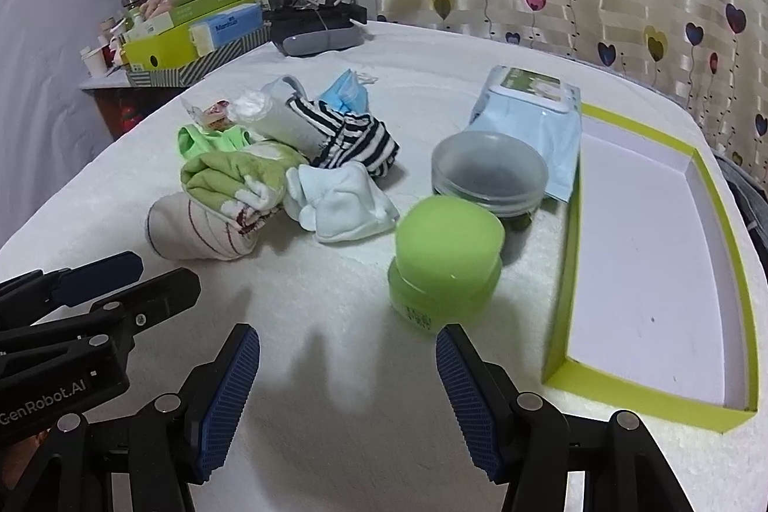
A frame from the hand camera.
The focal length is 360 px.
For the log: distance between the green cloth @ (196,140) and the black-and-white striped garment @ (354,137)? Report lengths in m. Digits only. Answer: 0.162
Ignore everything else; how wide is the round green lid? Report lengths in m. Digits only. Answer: 0.047
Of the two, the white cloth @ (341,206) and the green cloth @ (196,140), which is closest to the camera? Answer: white cloth
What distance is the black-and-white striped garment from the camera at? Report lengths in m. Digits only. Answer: 0.242
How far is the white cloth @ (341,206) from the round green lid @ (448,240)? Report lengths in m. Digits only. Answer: 0.068
